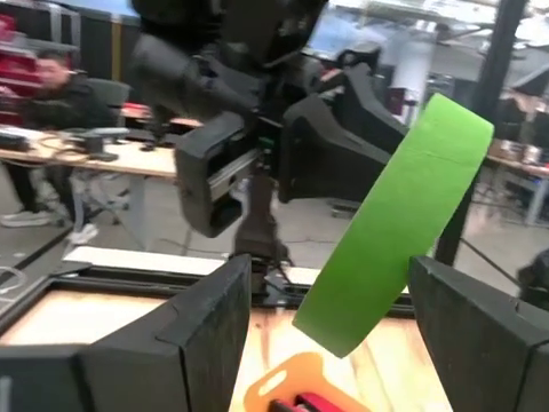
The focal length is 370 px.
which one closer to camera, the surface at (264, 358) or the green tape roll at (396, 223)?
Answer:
The green tape roll at (396, 223)
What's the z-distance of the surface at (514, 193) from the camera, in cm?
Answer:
Around 434.7 centimetres
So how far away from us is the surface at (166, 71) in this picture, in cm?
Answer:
Around 24.0 centimetres
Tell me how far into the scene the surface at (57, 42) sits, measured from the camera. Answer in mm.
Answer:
Around 4405 millimetres
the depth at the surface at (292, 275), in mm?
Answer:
Around 825 millimetres
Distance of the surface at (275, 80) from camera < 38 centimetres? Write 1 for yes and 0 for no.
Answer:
1
